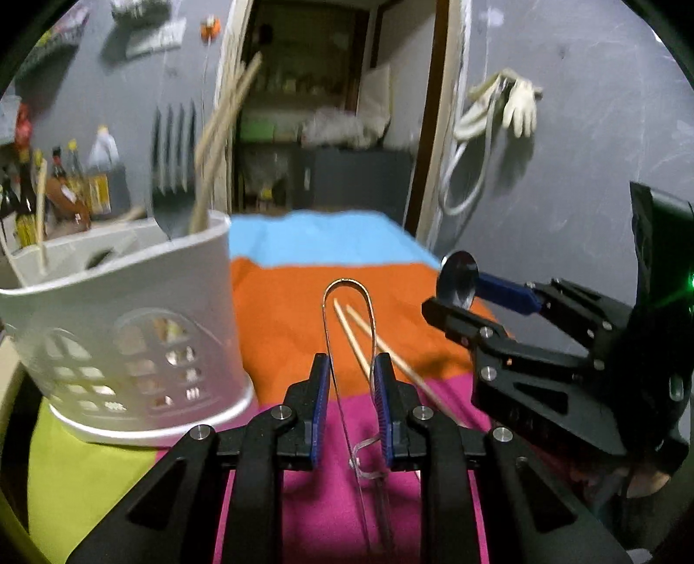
Which is nearer to the camera, would you say: the spot at pixel (x=408, y=324) or the white utensil holder near (x=121, y=330)?
a) the white utensil holder near (x=121, y=330) b) the spot at pixel (x=408, y=324)
Answer: a
Calculate the distance from the thin metal loop utensil near (x=348, y=312) to the spot at pixel (x=138, y=209).
a) 27 in b) 55 in
Answer: a
Measure how far the white utensil holder near (x=121, y=330) and the spot at pixel (x=408, y=324) are from each other.
a) 17 in b) 10 in
Answer: b
Distance from camera to the fork near (x=173, y=209): does it exceed 2 in?
a) No b) Yes
Answer: b
